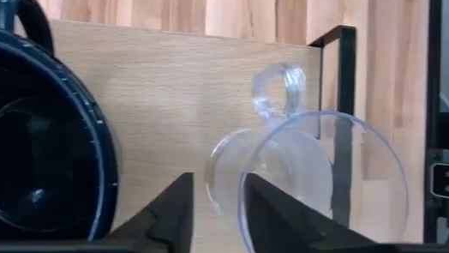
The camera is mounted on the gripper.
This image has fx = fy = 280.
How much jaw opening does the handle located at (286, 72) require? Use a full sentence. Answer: The true width of the handle located at (286, 72) is 1.4 in.
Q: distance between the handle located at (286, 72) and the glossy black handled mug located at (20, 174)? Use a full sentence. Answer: The Euclidean distance from the handle located at (286, 72) to the glossy black handled mug located at (20, 174) measures 7.3 in.
